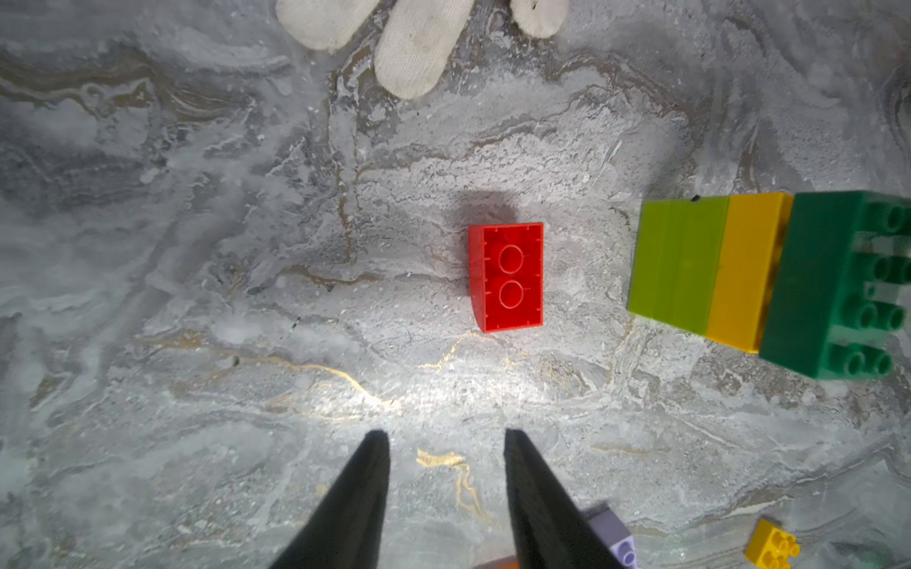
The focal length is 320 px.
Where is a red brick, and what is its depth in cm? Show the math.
Pixel: (508, 276)
Endpoints: (505, 225), (510, 330)
Size in the image = √((510 - 505)² + (330 - 225)²) = 105 px
Real size ≈ 4.8 cm
Distance from the camera = focal length · real size / size in the image = 320 · 4.8 / 105 = 14.6 cm
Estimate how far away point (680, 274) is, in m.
0.170
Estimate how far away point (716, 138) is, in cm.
20.0
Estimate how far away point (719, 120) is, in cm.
19.9
